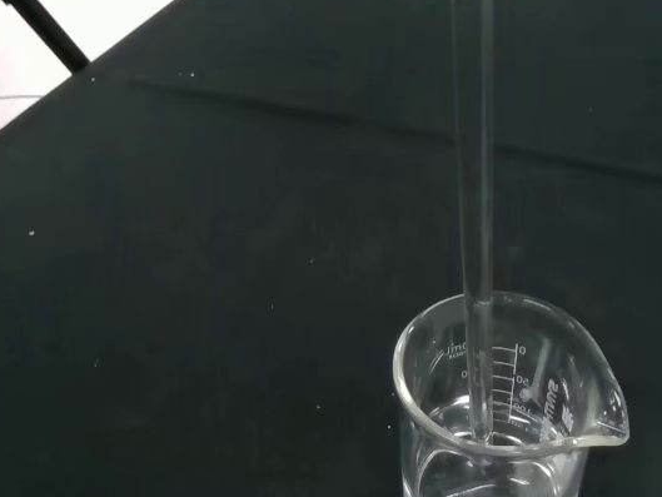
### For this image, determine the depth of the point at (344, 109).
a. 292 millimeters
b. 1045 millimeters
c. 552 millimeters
c

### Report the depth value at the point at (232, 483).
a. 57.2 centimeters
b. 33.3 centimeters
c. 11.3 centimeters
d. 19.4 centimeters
b

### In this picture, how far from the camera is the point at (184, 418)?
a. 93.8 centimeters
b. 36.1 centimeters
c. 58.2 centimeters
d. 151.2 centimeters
b

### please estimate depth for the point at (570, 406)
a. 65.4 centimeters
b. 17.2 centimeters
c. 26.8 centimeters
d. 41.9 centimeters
c

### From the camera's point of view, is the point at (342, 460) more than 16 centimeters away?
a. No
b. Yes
b

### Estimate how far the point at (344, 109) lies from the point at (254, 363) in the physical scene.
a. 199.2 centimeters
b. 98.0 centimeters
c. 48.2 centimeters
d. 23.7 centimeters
d

